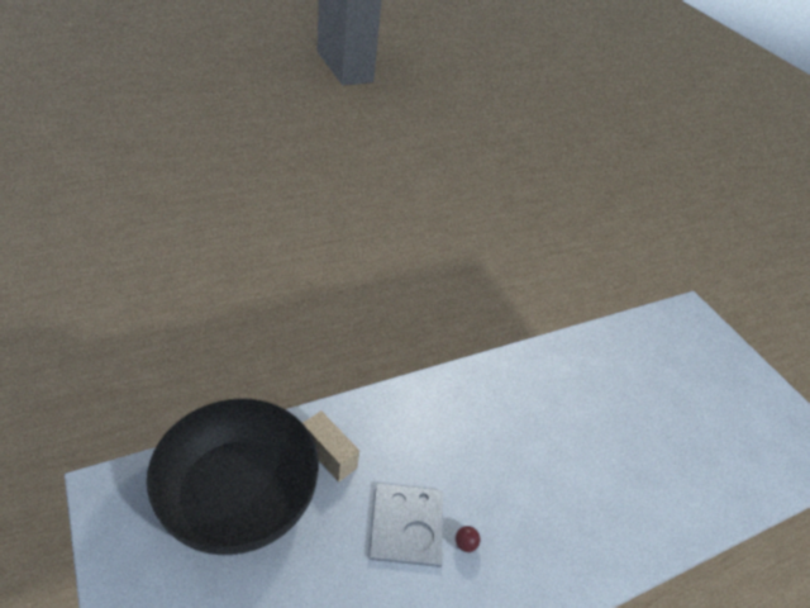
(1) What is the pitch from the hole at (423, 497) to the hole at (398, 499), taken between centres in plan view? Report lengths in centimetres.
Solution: 4.1
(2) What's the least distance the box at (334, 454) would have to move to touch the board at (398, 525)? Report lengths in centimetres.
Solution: 4.5
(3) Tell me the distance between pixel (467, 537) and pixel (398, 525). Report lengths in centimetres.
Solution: 11.1
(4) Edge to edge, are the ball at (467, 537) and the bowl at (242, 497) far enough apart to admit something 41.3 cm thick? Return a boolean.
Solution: false
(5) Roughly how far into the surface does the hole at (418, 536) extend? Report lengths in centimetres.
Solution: 0.5
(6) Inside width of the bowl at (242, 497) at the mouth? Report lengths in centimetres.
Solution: 24.8
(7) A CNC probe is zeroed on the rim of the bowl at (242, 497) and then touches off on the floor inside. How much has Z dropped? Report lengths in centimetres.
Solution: 7.0
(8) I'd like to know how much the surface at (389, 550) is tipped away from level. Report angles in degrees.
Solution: 0
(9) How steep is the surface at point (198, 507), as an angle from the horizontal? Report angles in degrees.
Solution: 0
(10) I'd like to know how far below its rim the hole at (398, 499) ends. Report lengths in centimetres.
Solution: 0.4
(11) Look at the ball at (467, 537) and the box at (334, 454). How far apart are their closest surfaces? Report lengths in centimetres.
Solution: 19.4
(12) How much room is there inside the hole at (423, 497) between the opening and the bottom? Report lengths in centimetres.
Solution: 0.6
